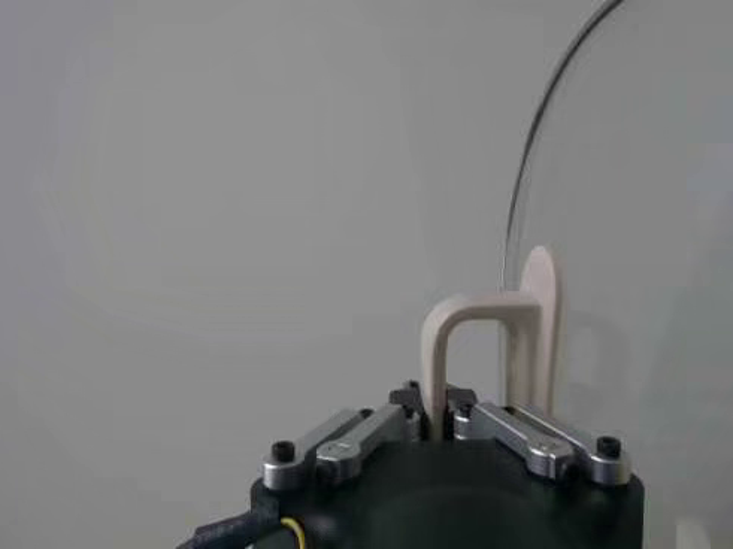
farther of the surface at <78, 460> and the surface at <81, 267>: The surface at <78, 460>.
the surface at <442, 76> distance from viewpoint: 54.9 centimeters.
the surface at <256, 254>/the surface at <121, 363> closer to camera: The surface at <256, 254>.
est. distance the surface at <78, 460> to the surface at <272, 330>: 50.9 centimeters.
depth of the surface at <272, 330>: 71.4 centimeters.
